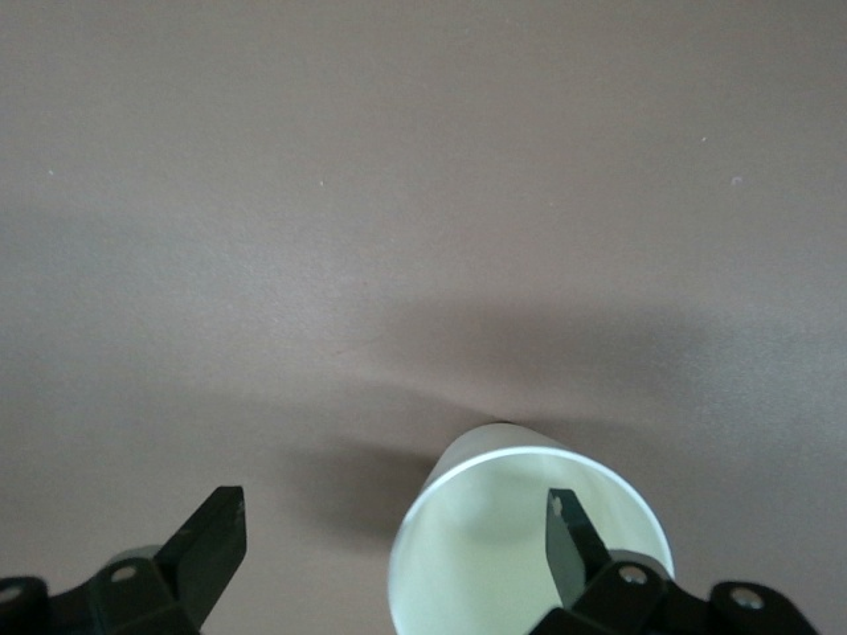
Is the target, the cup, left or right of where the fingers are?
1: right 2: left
1

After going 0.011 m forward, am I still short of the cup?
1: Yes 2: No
1

